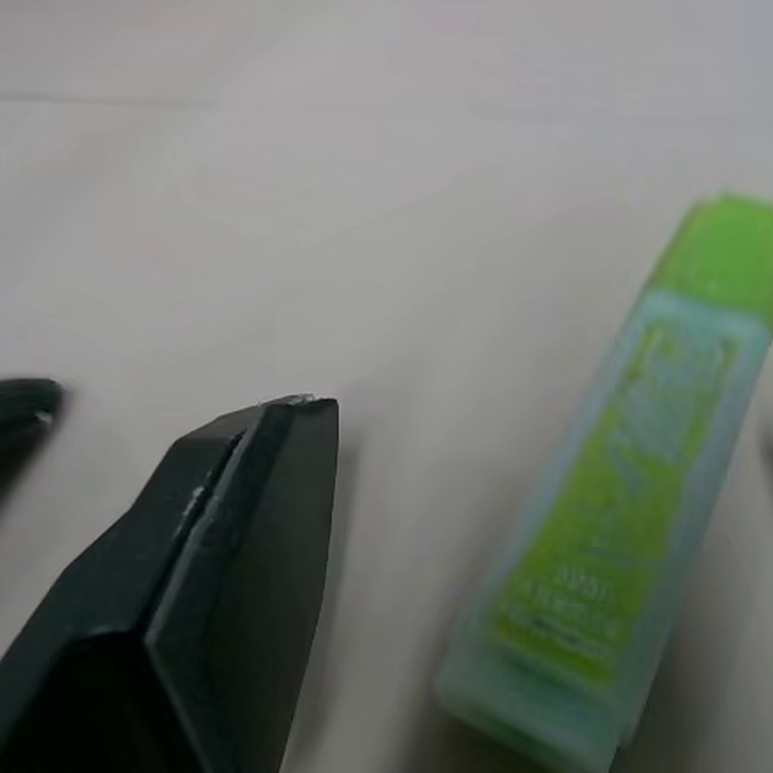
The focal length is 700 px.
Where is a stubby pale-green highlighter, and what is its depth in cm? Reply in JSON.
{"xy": [558, 641], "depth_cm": 7.6}
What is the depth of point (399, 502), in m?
0.103
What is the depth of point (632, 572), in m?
0.081
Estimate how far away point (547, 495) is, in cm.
8.8
